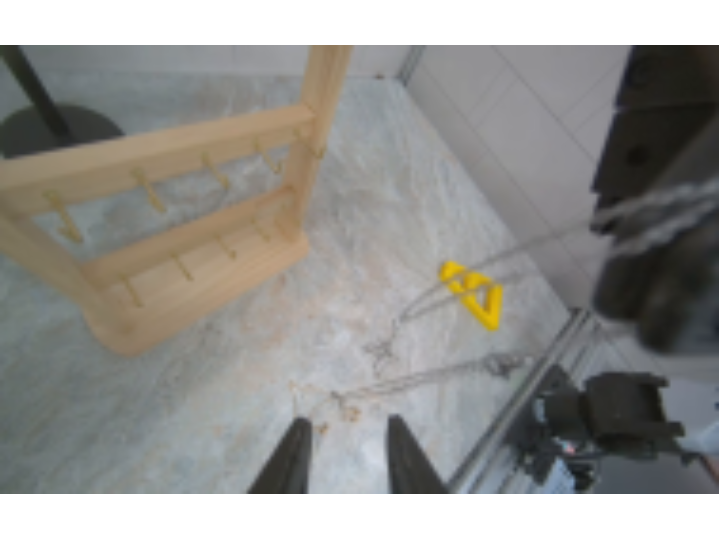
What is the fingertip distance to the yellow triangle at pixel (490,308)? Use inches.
about 16.7 inches
